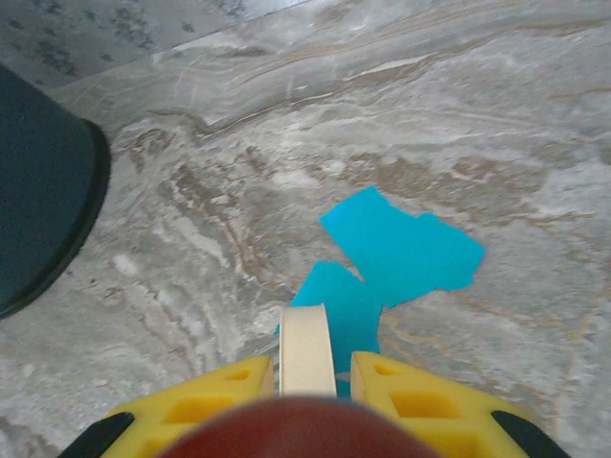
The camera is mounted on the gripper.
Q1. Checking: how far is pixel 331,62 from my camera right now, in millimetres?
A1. 309

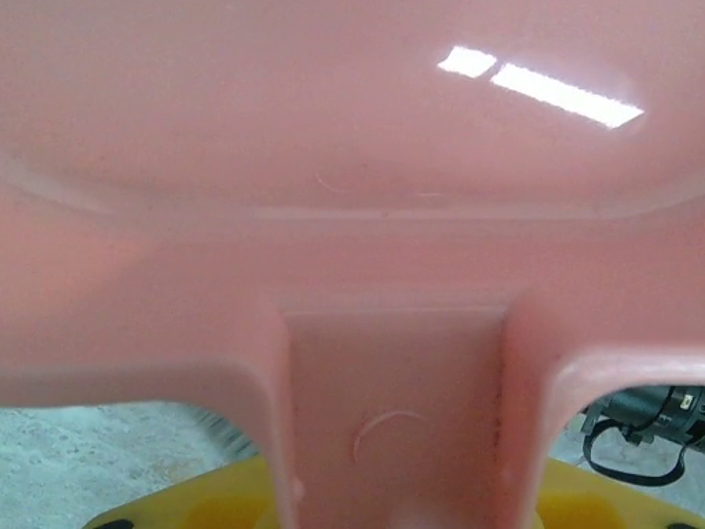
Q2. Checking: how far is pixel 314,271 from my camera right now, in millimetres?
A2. 59

